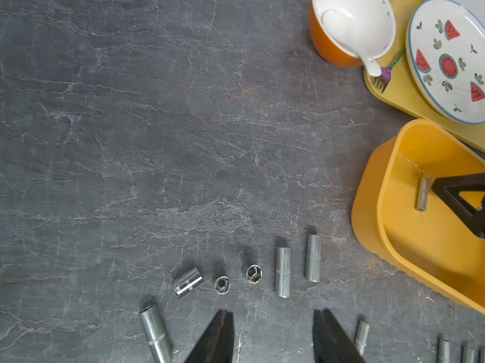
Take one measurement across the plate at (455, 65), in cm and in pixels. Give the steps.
True span ≈ 20.5 cm
Opposite edges: (428, 0), (480, 123)
Span in the image = √((480 − 428)² + (123 − 0)²) = 134 px
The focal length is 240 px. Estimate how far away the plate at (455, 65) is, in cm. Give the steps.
Depth = focal length × true span ÷ span in the image = 240 × 20.5 ÷ 134 = 36.7 cm
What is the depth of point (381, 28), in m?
0.310
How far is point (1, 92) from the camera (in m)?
0.215
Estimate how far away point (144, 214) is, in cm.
23.4
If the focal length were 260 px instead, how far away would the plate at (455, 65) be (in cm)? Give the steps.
Depth = focal length × true span ÷ span in the image = 260 × 20.5 ÷ 134 = 39.8 cm
